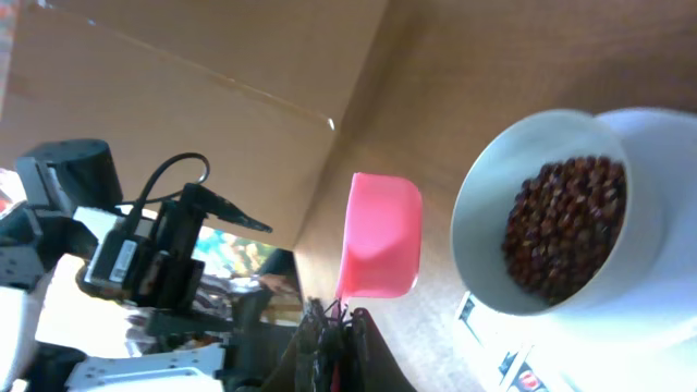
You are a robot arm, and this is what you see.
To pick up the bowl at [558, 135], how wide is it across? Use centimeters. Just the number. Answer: 11.5
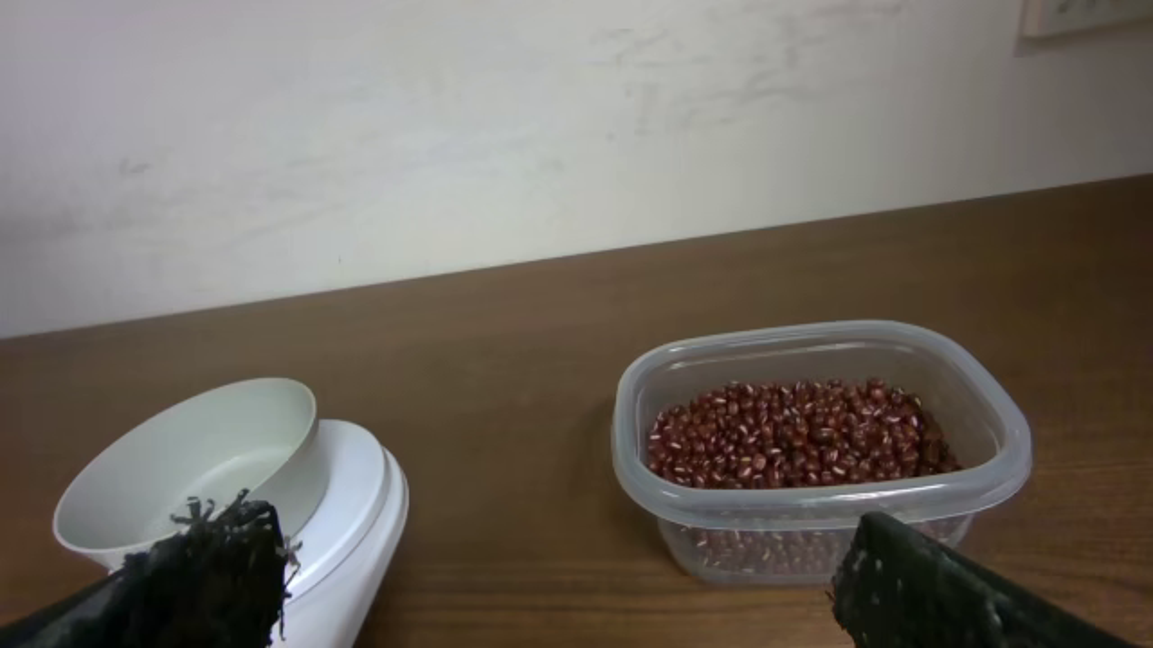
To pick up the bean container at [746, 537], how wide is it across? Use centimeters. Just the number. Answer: 15.5
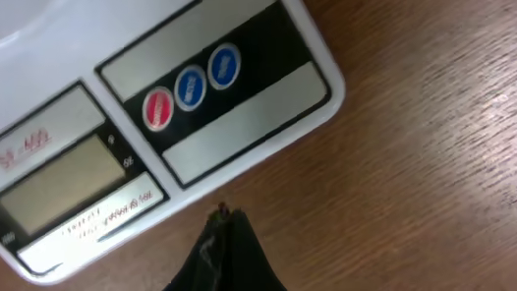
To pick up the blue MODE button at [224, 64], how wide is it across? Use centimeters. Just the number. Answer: 1.1
